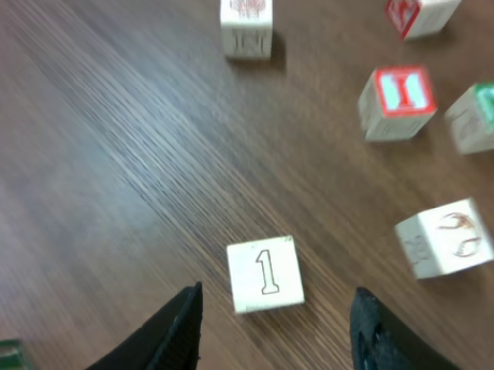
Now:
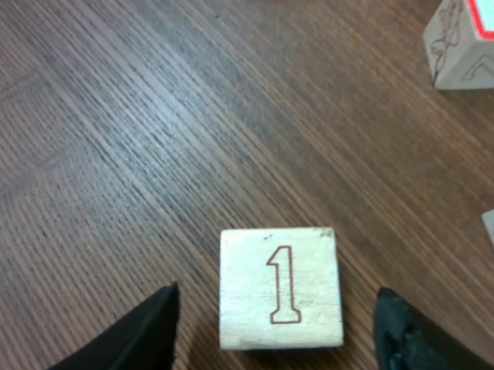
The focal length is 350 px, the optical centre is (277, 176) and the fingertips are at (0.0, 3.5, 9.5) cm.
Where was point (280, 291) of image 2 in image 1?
[265, 276]
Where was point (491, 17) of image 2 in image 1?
[392, 100]
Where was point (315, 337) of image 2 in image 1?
[289, 299]
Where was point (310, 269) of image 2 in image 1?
[281, 262]
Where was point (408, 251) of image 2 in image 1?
[348, 253]
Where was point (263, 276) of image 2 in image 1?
[255, 268]
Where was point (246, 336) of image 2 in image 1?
[249, 303]
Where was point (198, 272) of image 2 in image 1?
[210, 270]
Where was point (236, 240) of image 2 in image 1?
[236, 249]
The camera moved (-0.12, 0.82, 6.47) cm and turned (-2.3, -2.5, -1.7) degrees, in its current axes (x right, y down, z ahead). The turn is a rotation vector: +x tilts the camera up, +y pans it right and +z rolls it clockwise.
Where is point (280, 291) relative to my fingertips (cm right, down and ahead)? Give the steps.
Match in image 1: (265, 276)
Lens distortion: small
Corrected for the turn = (265, 276) rotated by (2.3, 2.5, 1.7) degrees = (278, 261)
Shift in y = 261 - 291 = -30 px
Pixels from centre = 261 - 176 = 85 px
Depth = (focal length × move down - pixels from centre × move ahead) / shift = (350 × 0.82 - 85 × 6.47) / (-30) = (287 - 549.95) / (-30) = -262.95 / (-30) = 8.8 cm
Right of the camera = (x - centre x) × depth / focal length = (280 - 277) × 8.8 / 350 = 0.1 cm
Down from the camera = (y - centre y) × depth / focal length = (291 - 176) × 8.8 / 350 = 2.9 cm
From the fingertips = (right, down, depth) - fingertips = (0.1, 2.9, 8.8) - (0.0, 3.5, 9.5) = (0.1, -0.6, -0.7) cm
Would the fingertips close on that exact spot? yes
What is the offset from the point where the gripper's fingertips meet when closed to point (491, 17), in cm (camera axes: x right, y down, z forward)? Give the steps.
Match in image 1: (392, 100)
Lens distortion: small
Corrected for the turn = (392, 100) rotated by (2.3, 2.5, 1.7) degrees = (413, 88)
Shift in x = 413 - 491 = -78 px
Pixels from centre = 413 - 277 = 136 px
Depth = (focal length × move right - pixels from centre × move ahead) / shift = (350 × (-0.12) - 136 × 6.47) / (-78) = (-42 - 879.92) / (-78) = -921.92 / (-78) = 11.8 cm
Right of the camera ≈ 7.3 cm
Down from the camera ≈ -5.5 cm
From the fingertips = (right, down, depth) - fingertips = (7.3, -5.5, 11.8) - (0.0, 3.5, 9.5) = (7.3, -9.0, 2.3) cm
Would the fingertips close on that exact spot? no
